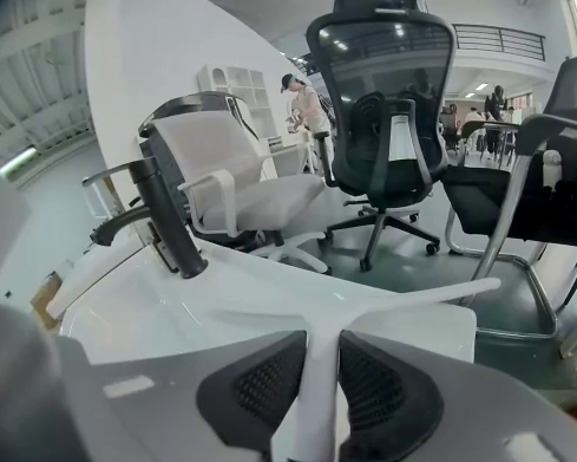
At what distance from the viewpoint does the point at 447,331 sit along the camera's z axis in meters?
0.089

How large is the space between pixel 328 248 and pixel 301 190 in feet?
1.474

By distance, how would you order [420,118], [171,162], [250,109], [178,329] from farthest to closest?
[250,109], [171,162], [420,118], [178,329]

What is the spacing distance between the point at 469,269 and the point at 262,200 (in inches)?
37.45

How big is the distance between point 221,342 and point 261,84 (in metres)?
3.461

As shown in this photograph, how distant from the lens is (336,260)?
35.20 inches

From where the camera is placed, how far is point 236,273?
0.762ft

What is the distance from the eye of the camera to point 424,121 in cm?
48.8

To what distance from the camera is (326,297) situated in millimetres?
147

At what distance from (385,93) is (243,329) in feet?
2.464

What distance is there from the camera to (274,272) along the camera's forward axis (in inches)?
8.03

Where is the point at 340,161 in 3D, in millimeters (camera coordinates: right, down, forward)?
(196, -276, 654)

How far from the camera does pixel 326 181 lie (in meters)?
0.893

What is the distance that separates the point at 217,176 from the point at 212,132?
0.519 m

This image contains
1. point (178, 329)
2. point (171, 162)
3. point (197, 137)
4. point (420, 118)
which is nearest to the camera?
point (178, 329)

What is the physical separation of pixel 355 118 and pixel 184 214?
3.785 ft

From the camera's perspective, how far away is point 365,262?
749 millimetres

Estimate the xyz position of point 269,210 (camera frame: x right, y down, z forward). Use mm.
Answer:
(-62, -65, 585)

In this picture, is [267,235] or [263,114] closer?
[267,235]

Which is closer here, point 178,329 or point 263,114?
point 178,329

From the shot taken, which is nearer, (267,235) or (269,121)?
(267,235)

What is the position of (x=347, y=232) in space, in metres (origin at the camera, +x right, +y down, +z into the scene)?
(0.378, 0.005, 1.101)

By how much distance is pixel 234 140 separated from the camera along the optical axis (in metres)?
0.925
